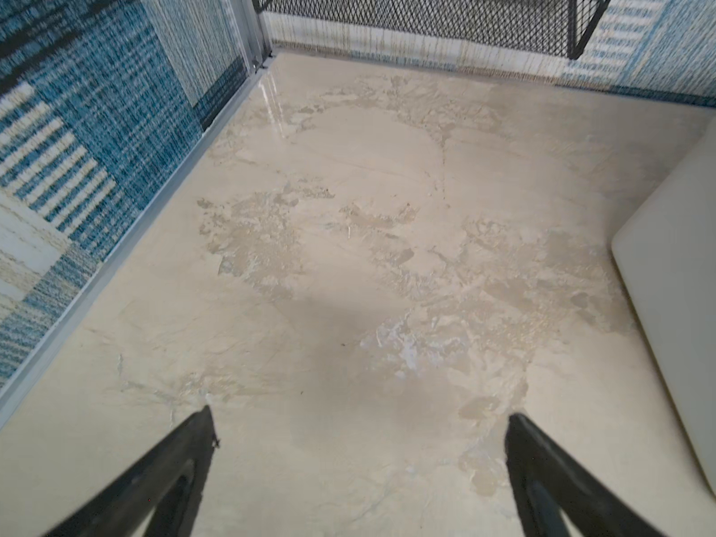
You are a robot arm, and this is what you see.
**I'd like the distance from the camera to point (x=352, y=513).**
About 17.5 centimeters

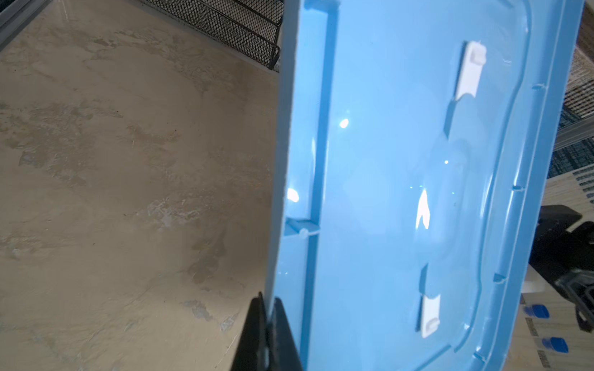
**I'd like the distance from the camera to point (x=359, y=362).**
About 14.0 centimeters

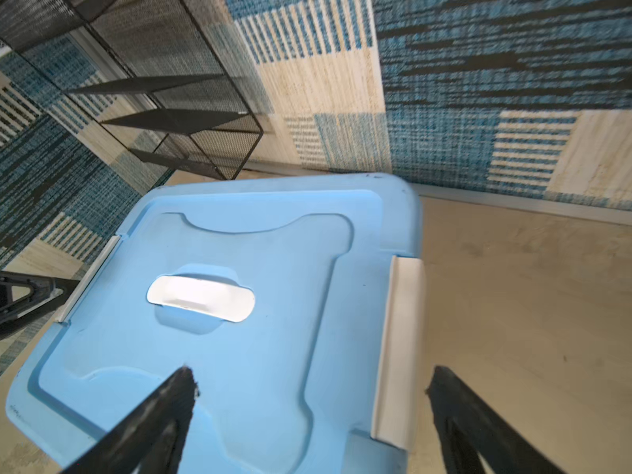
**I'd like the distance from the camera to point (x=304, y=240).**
About 21.0 centimeters

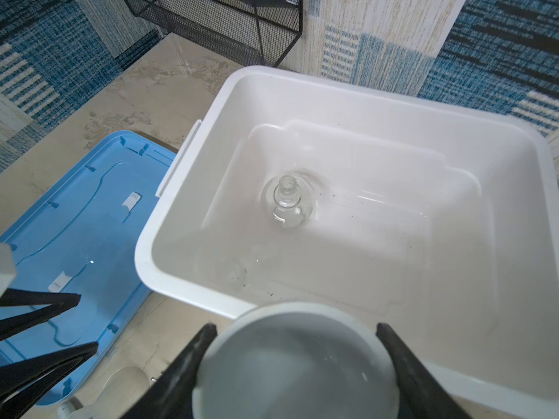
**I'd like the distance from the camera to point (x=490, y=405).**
About 13.6 centimeters

